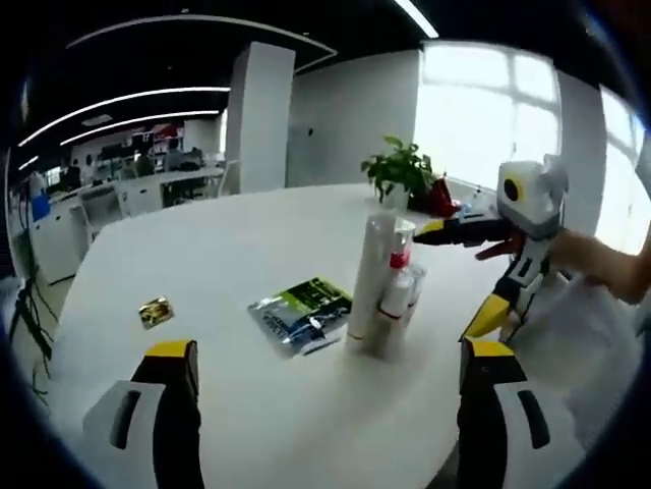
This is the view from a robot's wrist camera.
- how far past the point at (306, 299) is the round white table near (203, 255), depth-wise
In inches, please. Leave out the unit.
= 4.0
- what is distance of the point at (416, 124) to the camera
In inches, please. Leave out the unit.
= 82.6
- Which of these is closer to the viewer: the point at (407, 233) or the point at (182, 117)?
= point at (407, 233)
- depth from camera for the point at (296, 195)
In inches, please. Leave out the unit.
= 44.1
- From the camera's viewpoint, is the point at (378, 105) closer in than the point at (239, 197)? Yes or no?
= no
